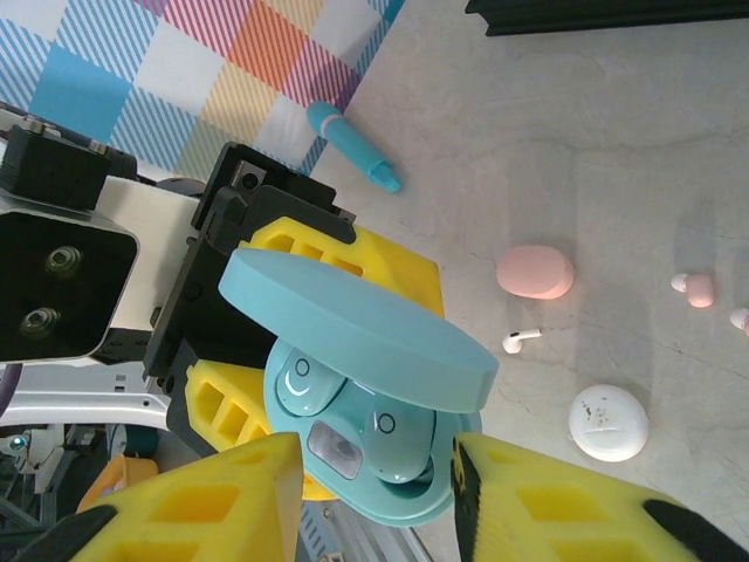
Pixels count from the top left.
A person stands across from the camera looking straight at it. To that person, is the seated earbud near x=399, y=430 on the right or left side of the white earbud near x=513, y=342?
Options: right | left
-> right
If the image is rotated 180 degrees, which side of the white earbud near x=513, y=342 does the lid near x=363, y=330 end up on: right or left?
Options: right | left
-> right
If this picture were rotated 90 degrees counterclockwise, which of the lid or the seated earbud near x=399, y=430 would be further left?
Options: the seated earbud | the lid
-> the lid
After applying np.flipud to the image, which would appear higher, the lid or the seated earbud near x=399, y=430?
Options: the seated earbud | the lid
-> the seated earbud
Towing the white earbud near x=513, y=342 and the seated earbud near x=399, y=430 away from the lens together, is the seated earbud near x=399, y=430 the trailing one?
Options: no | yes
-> yes
